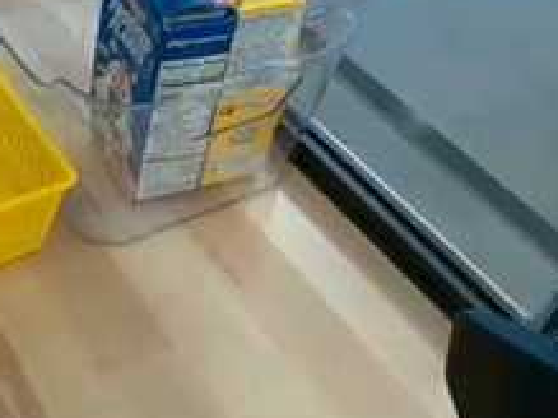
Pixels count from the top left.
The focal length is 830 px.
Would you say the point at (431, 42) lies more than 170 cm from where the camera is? Yes
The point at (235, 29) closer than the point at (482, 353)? No
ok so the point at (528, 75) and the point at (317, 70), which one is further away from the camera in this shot The point at (528, 75)
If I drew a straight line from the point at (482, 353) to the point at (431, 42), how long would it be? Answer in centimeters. About 232 cm
